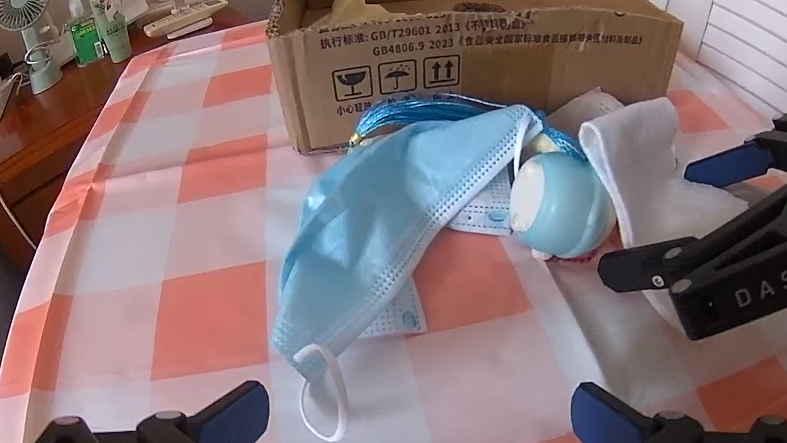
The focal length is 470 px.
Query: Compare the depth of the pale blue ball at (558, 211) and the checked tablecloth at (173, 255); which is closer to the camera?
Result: the pale blue ball
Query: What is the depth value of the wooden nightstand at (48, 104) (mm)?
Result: 470 mm
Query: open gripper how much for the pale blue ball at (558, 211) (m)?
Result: 0.043 m
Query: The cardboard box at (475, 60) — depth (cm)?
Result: 23.5 cm
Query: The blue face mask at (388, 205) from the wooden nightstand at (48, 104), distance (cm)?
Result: 60.8 cm
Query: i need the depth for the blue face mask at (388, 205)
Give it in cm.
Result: 20.1 cm
